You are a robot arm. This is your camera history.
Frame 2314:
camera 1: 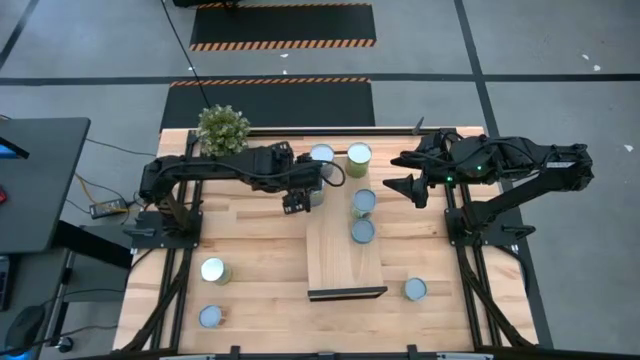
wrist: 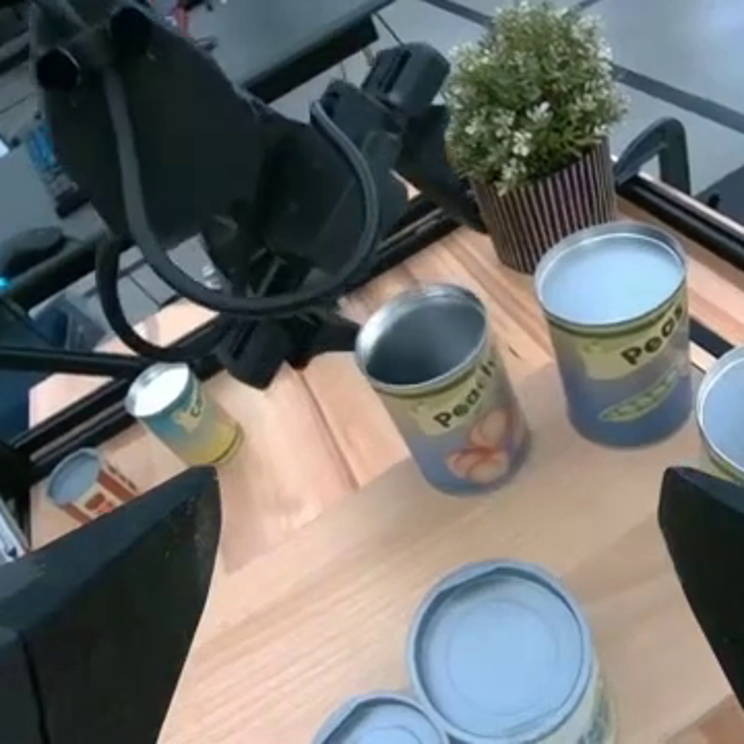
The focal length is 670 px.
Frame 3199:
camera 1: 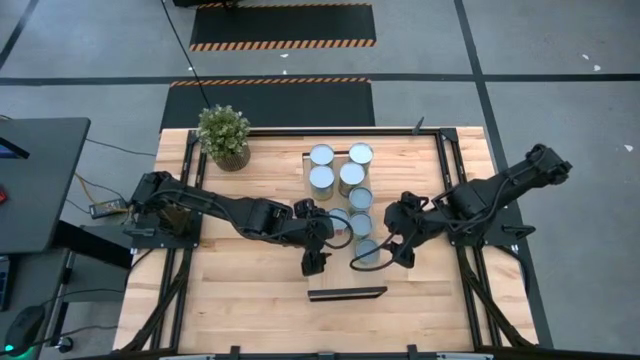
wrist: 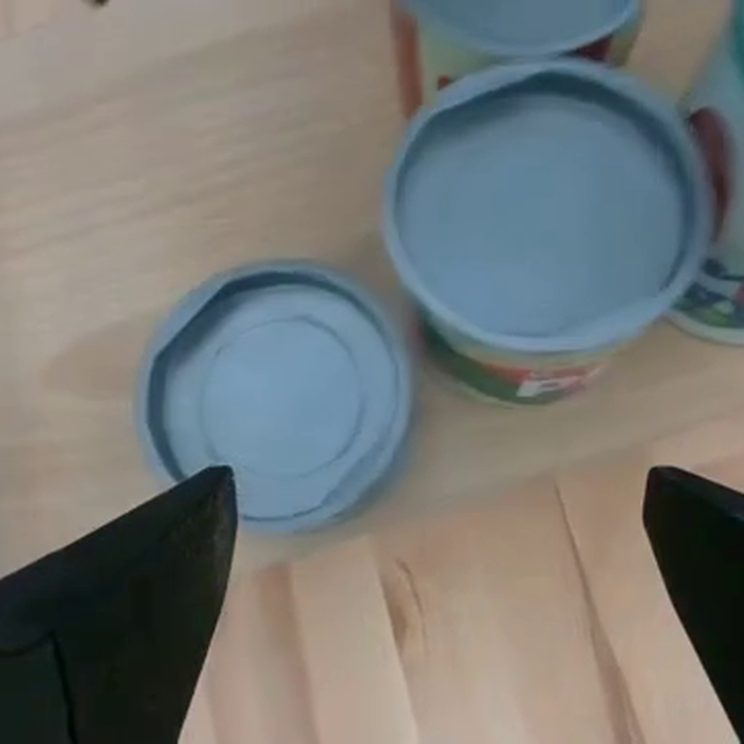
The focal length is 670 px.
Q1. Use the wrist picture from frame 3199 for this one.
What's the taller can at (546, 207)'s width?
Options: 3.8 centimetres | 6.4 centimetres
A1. 6.4 centimetres

